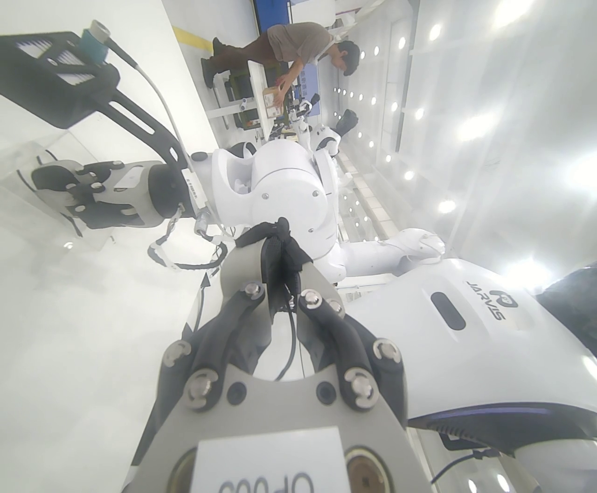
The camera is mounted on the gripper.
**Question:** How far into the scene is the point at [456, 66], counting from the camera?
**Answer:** Approximately 370 cm.

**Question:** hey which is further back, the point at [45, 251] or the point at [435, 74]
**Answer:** The point at [435, 74].

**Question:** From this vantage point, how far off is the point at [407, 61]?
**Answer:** Approximately 461 cm.

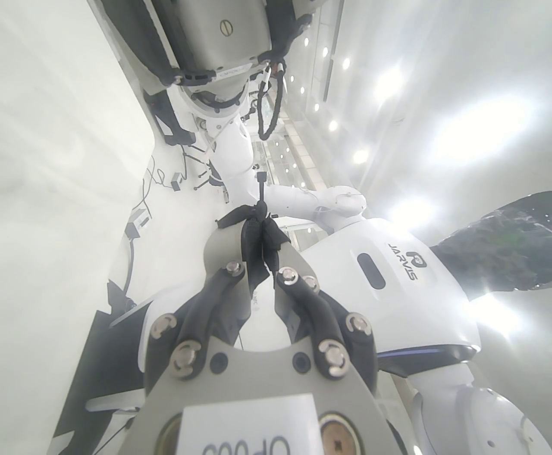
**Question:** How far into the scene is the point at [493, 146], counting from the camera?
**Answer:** Approximately 276 cm.

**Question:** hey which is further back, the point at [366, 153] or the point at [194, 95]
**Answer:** The point at [366, 153].

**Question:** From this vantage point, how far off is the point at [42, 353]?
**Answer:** Approximately 24 cm.

